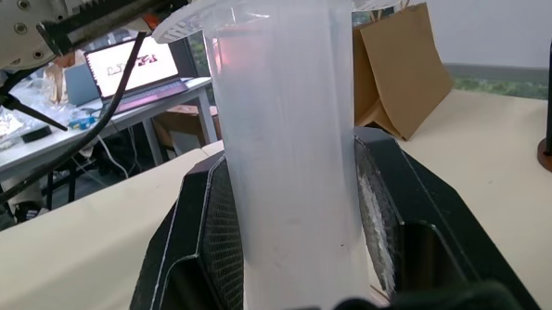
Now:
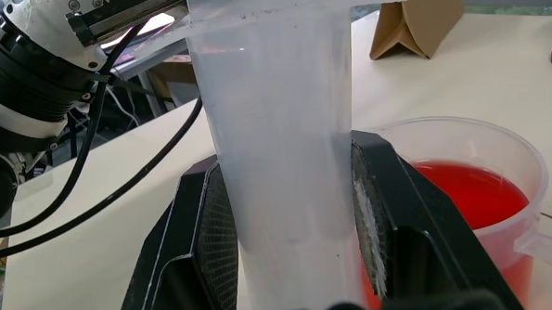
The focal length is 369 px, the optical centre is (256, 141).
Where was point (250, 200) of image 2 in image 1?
moved
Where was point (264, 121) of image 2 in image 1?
moved
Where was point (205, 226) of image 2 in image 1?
on the gripper
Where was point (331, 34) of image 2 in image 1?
moved
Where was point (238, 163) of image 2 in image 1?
moved
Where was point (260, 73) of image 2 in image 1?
moved
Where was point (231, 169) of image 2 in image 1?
moved
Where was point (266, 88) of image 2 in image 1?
moved
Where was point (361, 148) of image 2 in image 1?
on the gripper
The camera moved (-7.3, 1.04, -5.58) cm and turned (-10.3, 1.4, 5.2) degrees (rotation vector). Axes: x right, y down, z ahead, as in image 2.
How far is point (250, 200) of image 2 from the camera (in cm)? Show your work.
Match in image 1: it moved, so can't triangulate
Depth by eye ≈ 8.7 cm
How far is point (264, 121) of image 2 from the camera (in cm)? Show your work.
Match in image 1: it moved, so can't triangulate
Depth by eye ≈ 7.9 cm
